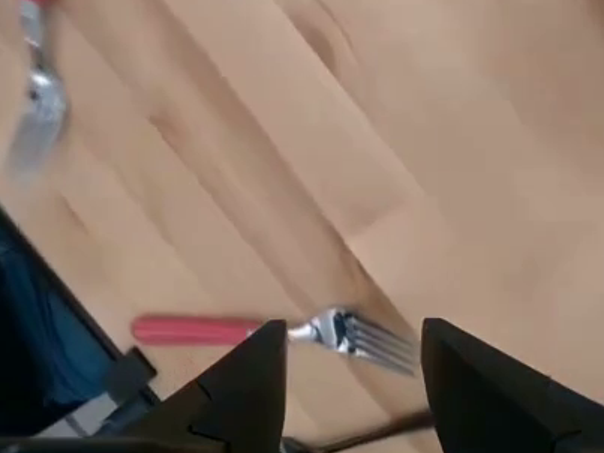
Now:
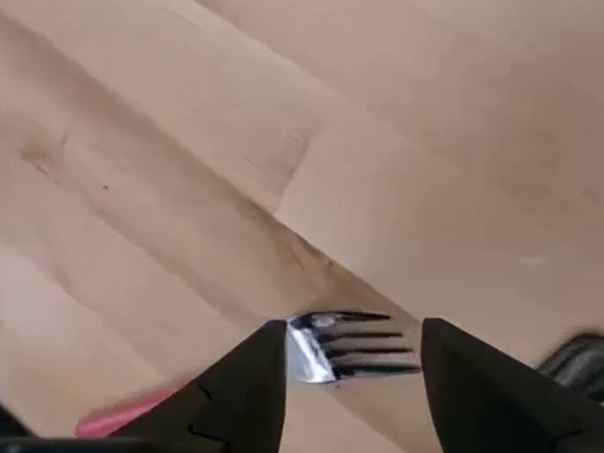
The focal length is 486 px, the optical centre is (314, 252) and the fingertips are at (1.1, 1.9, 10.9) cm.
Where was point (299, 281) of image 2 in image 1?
[346, 288]
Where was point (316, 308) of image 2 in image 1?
[353, 308]
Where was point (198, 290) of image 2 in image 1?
[270, 267]
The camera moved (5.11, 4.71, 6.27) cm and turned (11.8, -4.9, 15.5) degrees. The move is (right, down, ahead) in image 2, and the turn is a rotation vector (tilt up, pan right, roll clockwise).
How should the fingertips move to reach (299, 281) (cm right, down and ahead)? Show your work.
In image 1: (346, 288)
Lens distortion: small
Corrected for the turn = (346, 288) rotated by (-11.8, 4.9, -15.5) degrees = (412, 375)
Parallax in x = 412 − 299 = 113 px
Pixels from centre = 412 − 314 = 98 px
Depth = (focal length × move right − pixels from centre × move ahead) / parallax = (486 × 5.11 − 98 × 6.27) / 113 = (2483.46 − 614.46) / 113 = 1869 / 113 = 16.5 cm
Right of the camera = (x − centre x) × depth / focal length = (299 − 314) × 16.5 / 486 = -0.5 cm
Down from the camera = (y − centre y) × depth / focal length = (281 − 252) × 16.5 / 486 = 1.0 cm
From the fingertips = (right, down, depth) − fingertips = (-0.5, 1.0, 16.5) − (1.1, 1.9, 10.9) = (-1.6, -0.9, 5.6) cm
Between the fingers? no
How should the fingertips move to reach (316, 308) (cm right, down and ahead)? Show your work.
In image 1: (353, 308)
Lens distortion: small
Corrected for the turn = (353, 308) rotated by (-11.8, 4.9, -15.5) degrees = (426, 394)
Parallax in x = 426 − 316 = 110 px
Pixels from centre = 426 − 314 = 112 px
Depth = (focal length × move right − pixels from centre × move ahead) / parallax = (486 × 5.11 − 112 × 6.27) / 110 = (2483.46 − 702.24) / 110 = 1781.22 / 110 = 16.2 cm
Right of the camera = (x − centre x) × depth / focal length = (316 − 314) × 16.2 / 486 = 0.1 cm
Down from the camera = (y − centre y) × depth / focal length = (308 − 252) × 16.2 / 486 = 1.9 cm
From the fingertips = (right, down, depth) − fingertips = (0.1, 1.9, 16.2) − (1.1, 1.9, 10.9) = (-1.0, 0.0, 5.3) cm
Between the fingers? no
